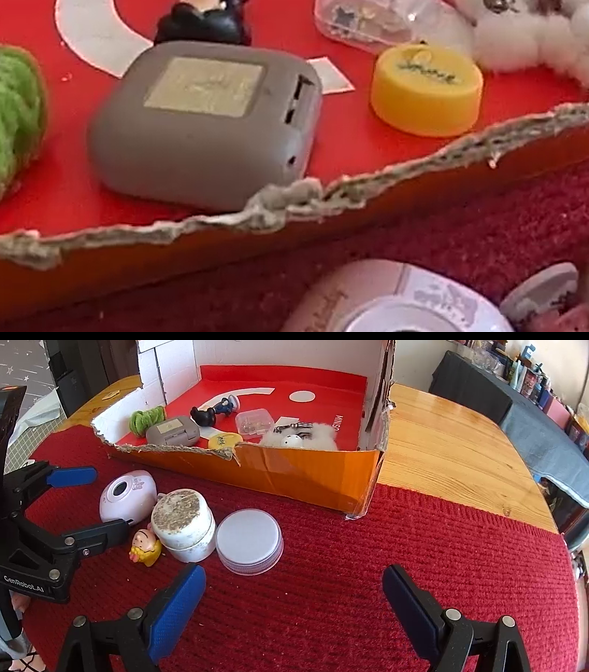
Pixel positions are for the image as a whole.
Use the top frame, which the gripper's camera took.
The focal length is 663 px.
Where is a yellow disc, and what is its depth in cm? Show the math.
Position in the image: (426, 88)
Endpoints: (371, 86), (482, 94)
Apparent size = √((482 - 371)² + (94 - 86)²) = 111 px
Real size ≈ 2.6 cm
Distance = focal length · real size / apparent size = 663 · 2.6 / 111 = 15.5 cm
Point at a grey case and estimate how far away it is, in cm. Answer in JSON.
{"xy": [208, 129], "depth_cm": 12.4}
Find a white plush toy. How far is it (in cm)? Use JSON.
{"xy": [553, 22], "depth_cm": 16.0}
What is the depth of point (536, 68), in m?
0.166
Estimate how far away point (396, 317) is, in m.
0.101
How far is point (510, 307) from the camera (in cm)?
11.3
